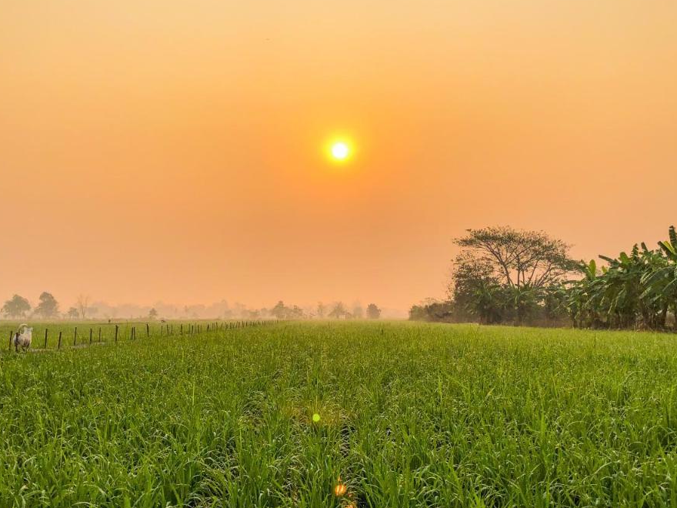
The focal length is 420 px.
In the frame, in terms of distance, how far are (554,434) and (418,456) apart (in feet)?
4.94

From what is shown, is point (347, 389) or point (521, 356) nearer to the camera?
point (347, 389)

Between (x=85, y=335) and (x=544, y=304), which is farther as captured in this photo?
(x=544, y=304)

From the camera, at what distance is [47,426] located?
532 cm

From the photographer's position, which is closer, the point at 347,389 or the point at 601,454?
the point at 601,454

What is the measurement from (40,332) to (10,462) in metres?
43.4

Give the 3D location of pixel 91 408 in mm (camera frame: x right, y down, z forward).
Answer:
(-3430, 2159, 5640)

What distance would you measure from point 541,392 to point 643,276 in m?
19.0

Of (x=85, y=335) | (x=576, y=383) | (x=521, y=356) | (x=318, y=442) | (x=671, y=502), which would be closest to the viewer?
(x=671, y=502)

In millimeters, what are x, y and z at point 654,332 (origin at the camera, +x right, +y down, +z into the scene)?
(14625, 3767, 19757)

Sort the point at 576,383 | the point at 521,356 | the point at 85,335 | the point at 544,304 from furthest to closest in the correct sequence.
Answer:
the point at 544,304
the point at 85,335
the point at 521,356
the point at 576,383

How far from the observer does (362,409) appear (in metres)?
5.69

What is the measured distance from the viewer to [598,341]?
1479 centimetres

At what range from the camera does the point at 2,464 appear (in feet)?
12.3

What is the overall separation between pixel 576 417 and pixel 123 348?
14.7 meters

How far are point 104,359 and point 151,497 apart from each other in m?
9.73

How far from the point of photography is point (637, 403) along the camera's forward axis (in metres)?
5.50

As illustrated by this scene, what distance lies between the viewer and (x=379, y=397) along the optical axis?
659 centimetres

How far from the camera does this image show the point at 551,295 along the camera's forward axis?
44.0 meters

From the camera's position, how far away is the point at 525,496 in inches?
120

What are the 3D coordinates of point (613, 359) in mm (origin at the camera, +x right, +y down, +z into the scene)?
(6388, 2513, 9839)

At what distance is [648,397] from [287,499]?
18.4ft

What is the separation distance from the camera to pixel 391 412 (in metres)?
5.73
